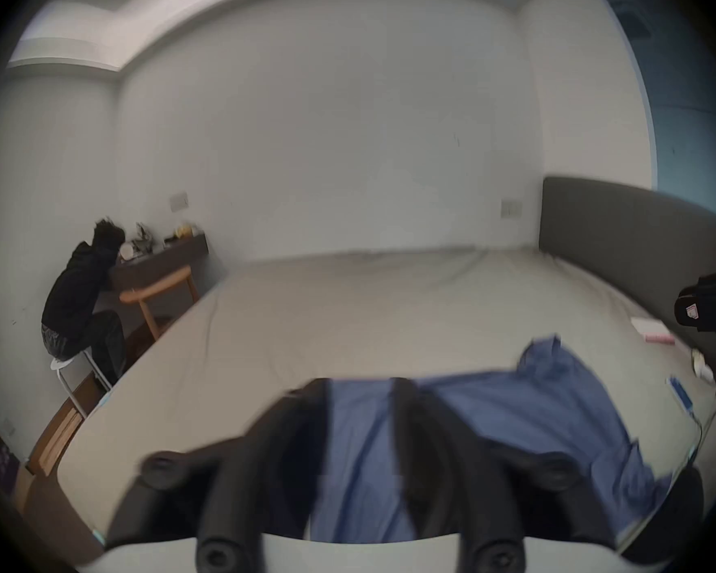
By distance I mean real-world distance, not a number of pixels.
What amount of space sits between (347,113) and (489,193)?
962 mm

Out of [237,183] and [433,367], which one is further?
[237,183]

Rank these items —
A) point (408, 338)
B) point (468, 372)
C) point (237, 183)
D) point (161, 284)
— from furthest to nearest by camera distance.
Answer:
1. point (237, 183)
2. point (161, 284)
3. point (408, 338)
4. point (468, 372)

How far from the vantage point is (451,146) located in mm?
1093

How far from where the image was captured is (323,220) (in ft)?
4.21

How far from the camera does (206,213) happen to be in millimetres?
1244

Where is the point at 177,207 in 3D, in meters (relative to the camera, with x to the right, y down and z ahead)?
(-1.247, -0.536, 1.215)

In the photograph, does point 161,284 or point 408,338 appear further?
point 161,284

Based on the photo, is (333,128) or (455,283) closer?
(455,283)

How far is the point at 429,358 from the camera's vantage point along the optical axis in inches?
20.92

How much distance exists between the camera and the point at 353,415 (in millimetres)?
383

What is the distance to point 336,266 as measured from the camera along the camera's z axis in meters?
1.17

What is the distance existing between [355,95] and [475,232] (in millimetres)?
1085

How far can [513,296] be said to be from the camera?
0.75m

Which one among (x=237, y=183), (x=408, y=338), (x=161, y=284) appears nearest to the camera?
(x=408, y=338)

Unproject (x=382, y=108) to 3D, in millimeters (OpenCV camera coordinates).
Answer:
(133, -974, 1012)

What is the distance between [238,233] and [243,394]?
1.14 metres

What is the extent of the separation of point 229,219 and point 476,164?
1550 millimetres

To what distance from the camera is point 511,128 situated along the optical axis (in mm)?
1004

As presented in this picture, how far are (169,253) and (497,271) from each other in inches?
66.96

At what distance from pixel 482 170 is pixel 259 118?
135.1cm

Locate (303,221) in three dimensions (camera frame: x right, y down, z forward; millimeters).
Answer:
(-315, -376, 1286)

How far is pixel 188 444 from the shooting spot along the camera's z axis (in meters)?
0.31
